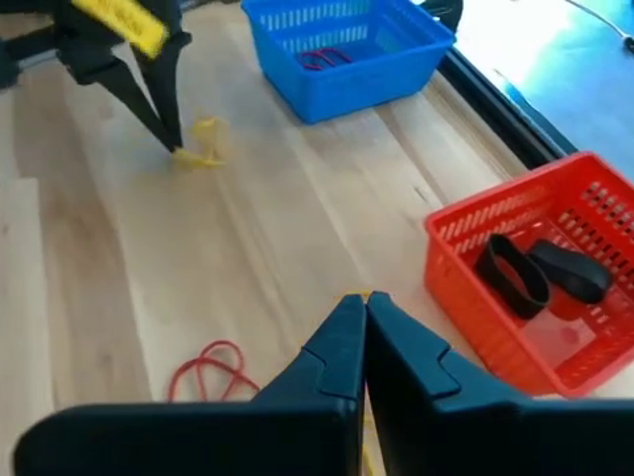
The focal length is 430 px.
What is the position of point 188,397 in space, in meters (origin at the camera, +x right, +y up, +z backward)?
(-0.066, -0.082, -0.220)

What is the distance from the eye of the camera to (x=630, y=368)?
0.258 metres

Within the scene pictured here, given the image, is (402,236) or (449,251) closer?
(449,251)

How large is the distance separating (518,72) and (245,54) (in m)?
2.132

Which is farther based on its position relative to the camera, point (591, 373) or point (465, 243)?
point (465, 243)

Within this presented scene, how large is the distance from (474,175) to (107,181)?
276 millimetres

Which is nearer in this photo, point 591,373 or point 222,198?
point 591,373

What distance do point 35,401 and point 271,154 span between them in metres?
0.215

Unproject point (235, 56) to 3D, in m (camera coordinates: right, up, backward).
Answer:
(-0.076, 0.171, -0.405)

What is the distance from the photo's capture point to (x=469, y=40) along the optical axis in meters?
2.266

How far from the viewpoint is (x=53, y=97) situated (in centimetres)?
34.3

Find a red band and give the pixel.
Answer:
(211, 370)

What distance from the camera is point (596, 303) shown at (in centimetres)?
27.1

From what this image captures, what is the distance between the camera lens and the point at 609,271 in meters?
0.291

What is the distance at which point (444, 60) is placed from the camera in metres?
0.416

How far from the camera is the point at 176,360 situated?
23.1cm

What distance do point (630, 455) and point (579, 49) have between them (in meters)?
2.915

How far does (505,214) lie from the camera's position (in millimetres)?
276
